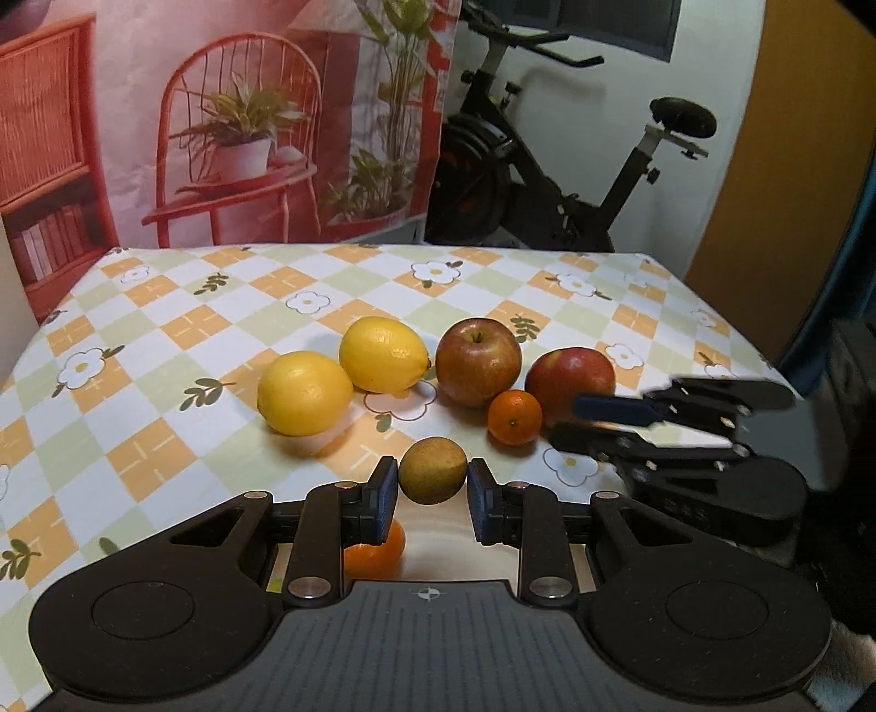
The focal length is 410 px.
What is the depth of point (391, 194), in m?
1.181
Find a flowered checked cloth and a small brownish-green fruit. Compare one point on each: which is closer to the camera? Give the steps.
Flowered checked cloth: pixel (165, 329), depth ≈ 32.9 cm
Small brownish-green fruit: pixel (433, 477), depth ≈ 14.6 cm
Comparison: 14.6 < 32.9
Closer: small brownish-green fruit
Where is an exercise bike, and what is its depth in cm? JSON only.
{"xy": [536, 194], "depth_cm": 120.7}
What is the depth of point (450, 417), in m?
0.299
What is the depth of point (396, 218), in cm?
126.0
